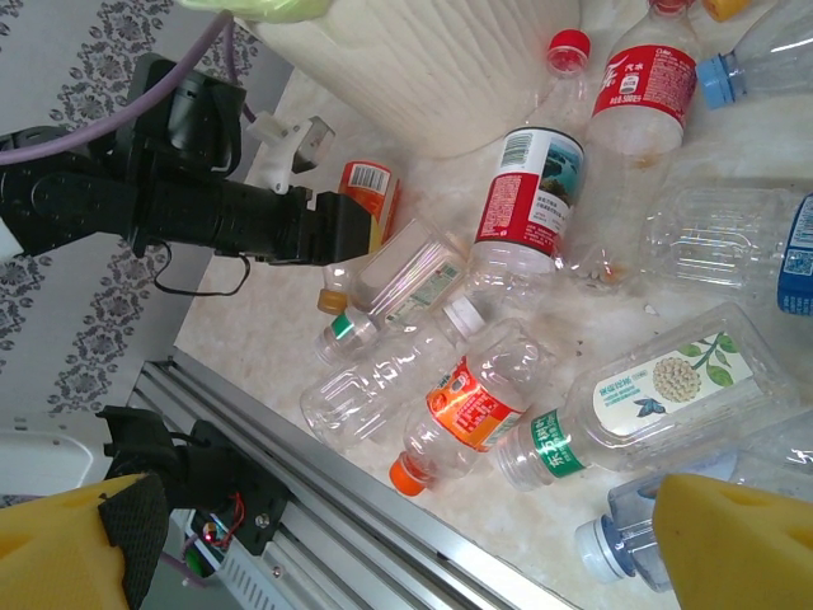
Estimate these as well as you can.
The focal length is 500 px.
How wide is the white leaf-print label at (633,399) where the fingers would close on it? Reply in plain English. Somewhere near 28 mm.
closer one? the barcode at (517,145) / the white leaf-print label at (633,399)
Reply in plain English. The white leaf-print label is nearer.
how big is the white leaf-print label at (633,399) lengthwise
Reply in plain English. close to 77 mm
